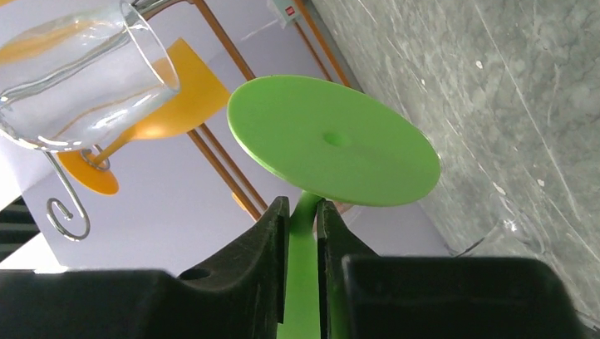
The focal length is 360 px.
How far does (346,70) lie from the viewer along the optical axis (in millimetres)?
618

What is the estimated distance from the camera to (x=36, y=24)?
0.604 metres

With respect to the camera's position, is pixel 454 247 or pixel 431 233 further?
pixel 431 233

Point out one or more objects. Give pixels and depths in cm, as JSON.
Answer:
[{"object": "green stem", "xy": [303, 244], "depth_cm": 12.1}]

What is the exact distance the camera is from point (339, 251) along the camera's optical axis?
0.284ft

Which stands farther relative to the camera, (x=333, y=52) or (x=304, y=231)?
(x=333, y=52)

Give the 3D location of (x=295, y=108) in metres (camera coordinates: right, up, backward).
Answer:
(-0.001, 0.020, -0.119)

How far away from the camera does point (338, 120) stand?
0.383ft

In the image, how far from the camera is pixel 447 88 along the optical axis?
0.293 m

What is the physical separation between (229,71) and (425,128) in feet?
2.170

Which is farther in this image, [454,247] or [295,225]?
[454,247]

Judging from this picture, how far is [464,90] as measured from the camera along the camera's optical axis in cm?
26.7

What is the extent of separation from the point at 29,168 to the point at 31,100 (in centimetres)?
91.5

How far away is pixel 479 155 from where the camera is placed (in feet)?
1.034

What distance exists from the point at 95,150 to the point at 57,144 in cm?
18.4

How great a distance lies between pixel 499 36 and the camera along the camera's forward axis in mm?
188

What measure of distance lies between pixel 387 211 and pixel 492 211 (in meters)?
0.476

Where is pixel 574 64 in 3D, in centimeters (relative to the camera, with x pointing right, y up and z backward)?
(12.3, 4.7, -15.1)
